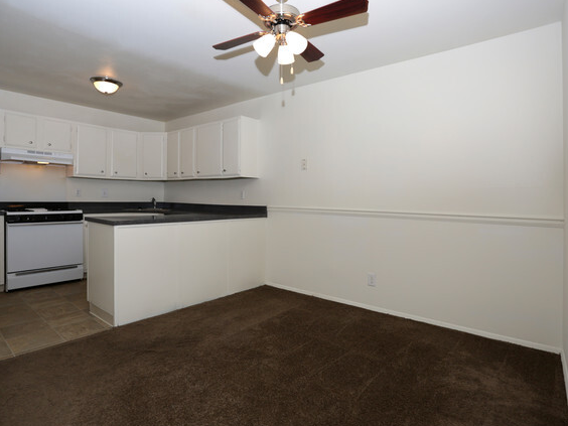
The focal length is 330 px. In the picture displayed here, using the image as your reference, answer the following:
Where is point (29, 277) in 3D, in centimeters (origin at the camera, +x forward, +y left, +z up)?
(389, 306, -77)

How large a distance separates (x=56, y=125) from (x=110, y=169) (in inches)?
33.7

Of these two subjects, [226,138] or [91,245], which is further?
[226,138]

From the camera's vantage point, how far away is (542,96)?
2.46m

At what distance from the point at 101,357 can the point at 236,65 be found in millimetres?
2758

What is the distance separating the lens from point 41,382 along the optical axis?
6.42ft

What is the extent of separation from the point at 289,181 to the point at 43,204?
11.1 feet

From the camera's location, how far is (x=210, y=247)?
3.57 meters

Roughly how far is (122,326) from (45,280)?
199 cm

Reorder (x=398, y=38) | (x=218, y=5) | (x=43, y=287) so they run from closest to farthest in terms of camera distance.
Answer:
(x=218, y=5)
(x=398, y=38)
(x=43, y=287)

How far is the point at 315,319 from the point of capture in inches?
120

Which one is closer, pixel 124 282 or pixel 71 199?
pixel 124 282

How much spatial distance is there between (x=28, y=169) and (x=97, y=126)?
104 cm

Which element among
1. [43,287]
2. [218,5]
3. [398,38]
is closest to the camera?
[218,5]

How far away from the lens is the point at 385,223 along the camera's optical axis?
3222 mm

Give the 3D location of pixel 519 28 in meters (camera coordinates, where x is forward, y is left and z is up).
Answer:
(2.48, -1.75, 1.38)

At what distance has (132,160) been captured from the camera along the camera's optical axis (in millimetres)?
5042

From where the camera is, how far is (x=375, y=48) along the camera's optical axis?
2.85 meters

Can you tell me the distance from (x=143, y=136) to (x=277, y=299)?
11.2ft

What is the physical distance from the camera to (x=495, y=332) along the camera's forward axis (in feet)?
8.73

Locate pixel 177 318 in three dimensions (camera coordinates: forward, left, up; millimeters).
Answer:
(3002, 978, -971)

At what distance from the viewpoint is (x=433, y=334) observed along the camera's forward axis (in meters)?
2.73

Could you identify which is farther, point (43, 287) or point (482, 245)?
point (43, 287)
